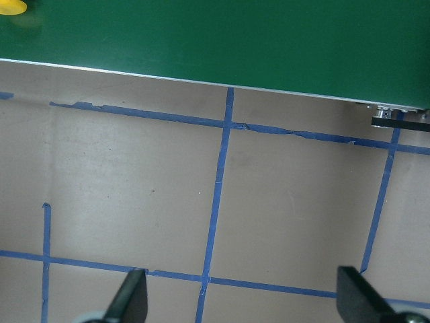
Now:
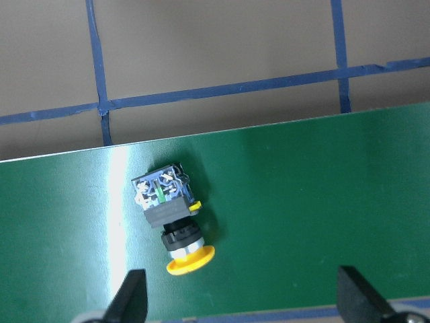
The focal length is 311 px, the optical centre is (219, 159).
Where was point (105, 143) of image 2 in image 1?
out of view
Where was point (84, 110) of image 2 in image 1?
out of view
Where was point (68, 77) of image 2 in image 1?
out of view
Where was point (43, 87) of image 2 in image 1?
out of view
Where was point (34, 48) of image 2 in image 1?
out of view
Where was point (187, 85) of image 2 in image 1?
out of view
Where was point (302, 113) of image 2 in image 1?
out of view
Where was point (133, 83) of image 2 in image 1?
out of view
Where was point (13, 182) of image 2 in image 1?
out of view
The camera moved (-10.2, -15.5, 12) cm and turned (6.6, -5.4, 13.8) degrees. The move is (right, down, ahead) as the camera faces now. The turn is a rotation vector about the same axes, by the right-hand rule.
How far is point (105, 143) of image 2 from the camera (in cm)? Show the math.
Same point in image 1: out of view, so can't triangulate
Depth by eye ~ 32.3 cm
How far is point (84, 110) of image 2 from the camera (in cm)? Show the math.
Same point in image 1: out of view, so can't triangulate
Depth by eye ~ 32.3 cm
